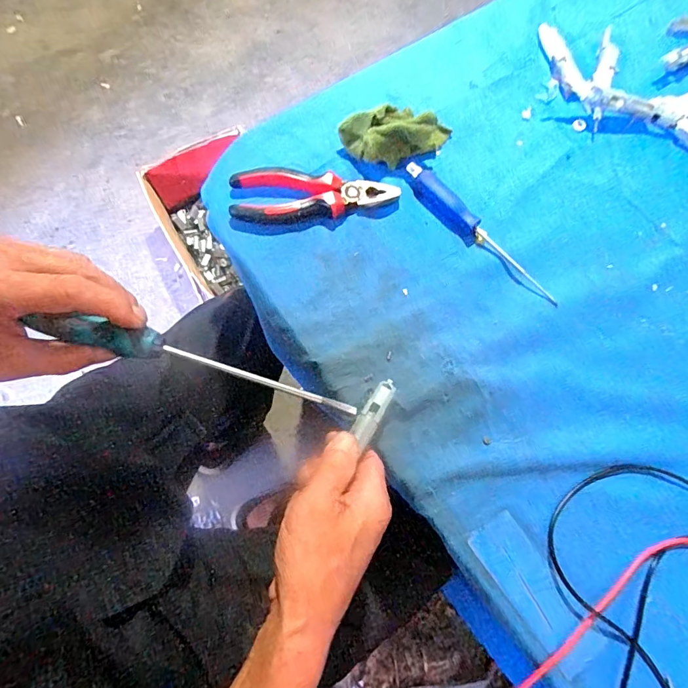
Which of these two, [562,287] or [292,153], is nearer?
[562,287]

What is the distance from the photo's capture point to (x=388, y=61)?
48.2 cm

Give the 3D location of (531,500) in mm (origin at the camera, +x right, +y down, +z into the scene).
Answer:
(151, 126, 346)

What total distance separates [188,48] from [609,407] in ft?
5.26

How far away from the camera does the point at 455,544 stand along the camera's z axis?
1.112 ft

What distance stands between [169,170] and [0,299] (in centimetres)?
87.8

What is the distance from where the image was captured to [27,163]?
121.7 cm

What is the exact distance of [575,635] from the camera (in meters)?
0.31

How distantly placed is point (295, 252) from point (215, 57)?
135.4 cm

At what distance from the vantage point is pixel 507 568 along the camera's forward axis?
0.34 meters

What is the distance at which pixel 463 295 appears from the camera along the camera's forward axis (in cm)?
40.0

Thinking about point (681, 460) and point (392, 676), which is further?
point (392, 676)

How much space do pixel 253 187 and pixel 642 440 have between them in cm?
41.6

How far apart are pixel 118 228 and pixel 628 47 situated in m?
1.13

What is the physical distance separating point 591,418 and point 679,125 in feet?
1.15

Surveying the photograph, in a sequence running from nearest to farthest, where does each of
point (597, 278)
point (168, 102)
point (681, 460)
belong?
point (681, 460), point (597, 278), point (168, 102)

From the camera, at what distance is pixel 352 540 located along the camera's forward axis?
27.8cm

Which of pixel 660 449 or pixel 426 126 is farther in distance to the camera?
pixel 426 126

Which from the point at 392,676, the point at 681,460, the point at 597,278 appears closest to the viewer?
the point at 681,460

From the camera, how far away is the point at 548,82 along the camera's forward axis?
48.1 centimetres

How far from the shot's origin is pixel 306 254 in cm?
40.9

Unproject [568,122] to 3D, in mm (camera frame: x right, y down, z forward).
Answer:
(247, -244, 473)

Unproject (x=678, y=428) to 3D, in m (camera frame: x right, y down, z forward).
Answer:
(0.283, 0.071, 0.363)
